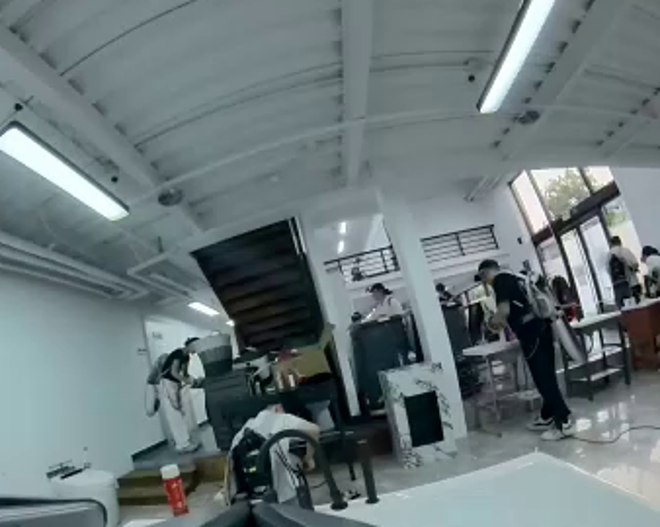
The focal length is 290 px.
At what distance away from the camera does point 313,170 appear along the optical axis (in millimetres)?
4697

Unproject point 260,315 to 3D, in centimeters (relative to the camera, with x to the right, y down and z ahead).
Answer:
(-146.9, 108.6, 627.1)

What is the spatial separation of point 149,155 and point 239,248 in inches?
98.56

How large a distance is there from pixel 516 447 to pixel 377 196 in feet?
12.882

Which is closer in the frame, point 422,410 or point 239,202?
point 422,410

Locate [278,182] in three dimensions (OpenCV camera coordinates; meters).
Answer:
(-0.759, -1.271, 4.693)

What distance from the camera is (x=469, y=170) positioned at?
5244 millimetres

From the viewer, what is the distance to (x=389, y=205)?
4.804 m

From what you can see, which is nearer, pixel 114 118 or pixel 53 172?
pixel 53 172

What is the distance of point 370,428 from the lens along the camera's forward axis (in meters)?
3.748

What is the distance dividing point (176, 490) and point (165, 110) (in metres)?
3.358

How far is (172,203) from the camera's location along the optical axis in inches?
126.53

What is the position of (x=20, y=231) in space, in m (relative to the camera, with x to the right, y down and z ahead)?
(-4.248, -0.787, 2.913)

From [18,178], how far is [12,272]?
1.698m

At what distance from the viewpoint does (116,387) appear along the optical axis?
162.49 inches

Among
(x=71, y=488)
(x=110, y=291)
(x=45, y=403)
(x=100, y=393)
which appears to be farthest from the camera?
(x=110, y=291)

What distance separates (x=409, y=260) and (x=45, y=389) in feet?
18.609

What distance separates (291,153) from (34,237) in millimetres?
3995

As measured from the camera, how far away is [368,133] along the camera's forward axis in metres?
4.287

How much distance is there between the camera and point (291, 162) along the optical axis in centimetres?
434.8

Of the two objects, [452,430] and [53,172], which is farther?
[452,430]

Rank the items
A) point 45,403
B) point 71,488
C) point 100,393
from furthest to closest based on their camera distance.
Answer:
1. point 100,393
2. point 45,403
3. point 71,488

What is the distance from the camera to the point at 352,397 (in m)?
4.181
